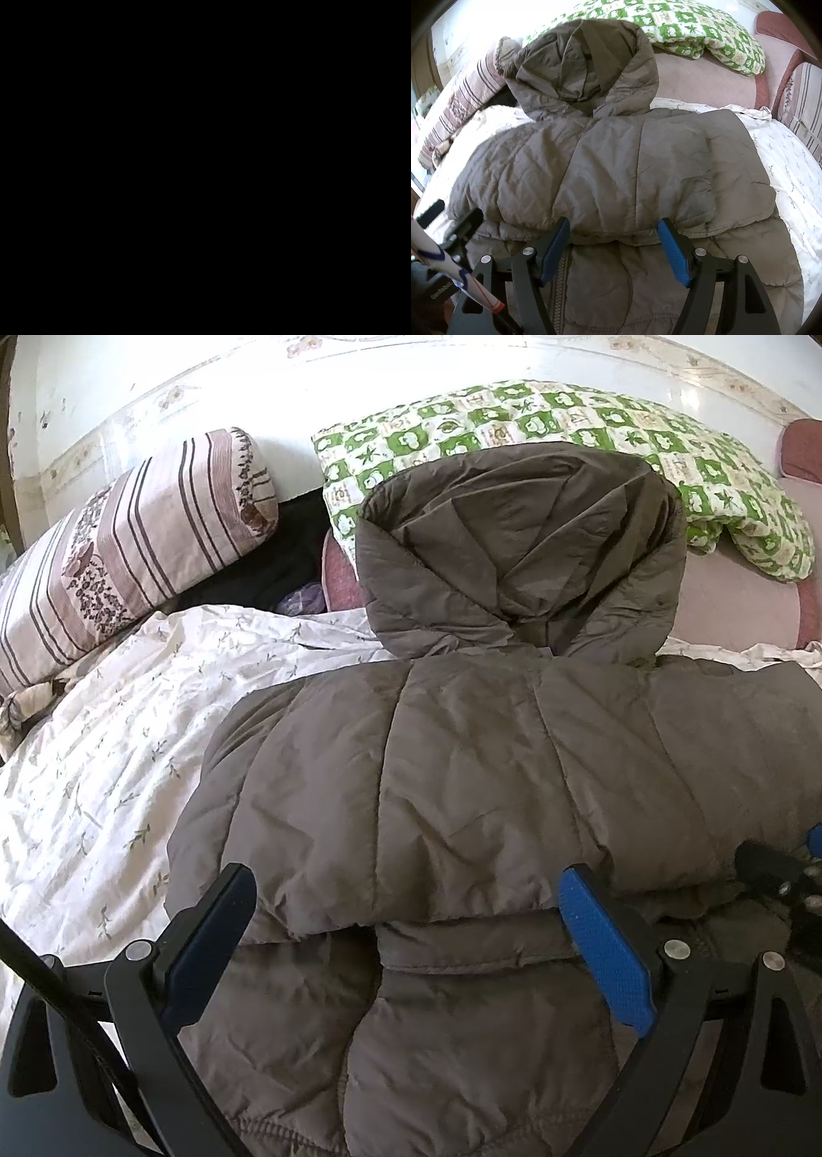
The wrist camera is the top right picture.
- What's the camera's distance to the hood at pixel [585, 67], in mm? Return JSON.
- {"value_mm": 209}
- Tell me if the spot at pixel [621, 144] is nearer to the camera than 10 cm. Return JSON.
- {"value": false}
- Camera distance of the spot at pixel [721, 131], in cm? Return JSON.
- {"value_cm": 16.7}
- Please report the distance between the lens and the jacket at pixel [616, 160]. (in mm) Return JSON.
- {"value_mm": 147}
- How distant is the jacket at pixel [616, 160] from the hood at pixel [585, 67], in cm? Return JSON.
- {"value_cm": 18.1}
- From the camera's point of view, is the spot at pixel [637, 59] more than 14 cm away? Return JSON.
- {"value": true}
